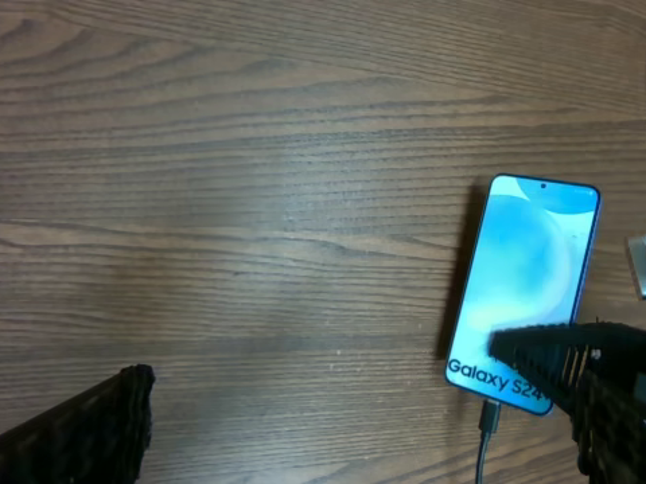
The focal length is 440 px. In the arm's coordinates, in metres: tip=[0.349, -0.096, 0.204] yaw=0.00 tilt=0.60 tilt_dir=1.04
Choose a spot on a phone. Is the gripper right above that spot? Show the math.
Phone: pixel (539, 221)
Going straight down, the gripper lands at: (266, 307)
Gap right in the image ≈ 0.178 m
Gap up in the image ≈ 0.061 m
Image right, in the arm's axes = (cos(yaw), sin(yaw)) = (cos(0.00), sin(0.00)) = (1.000, 0.000)
Image up, in the arm's axes = (-sin(yaw), cos(yaw)) = (0.000, 1.000)
Move = gap right · image right + gap up · image up = 0.178 · (1.000, 0.000) + 0.061 · (0.000, 1.000) = (0.178, 0.061) m
Target = tip + move = (0.349, -0.096) + (0.178, 0.061) = (0.527, -0.035) m
Length of the move = √(0.178² + 0.061²) = 0.188 m
Lined up (within 0.02 m)? 0.188 ≥ 0.02, so no
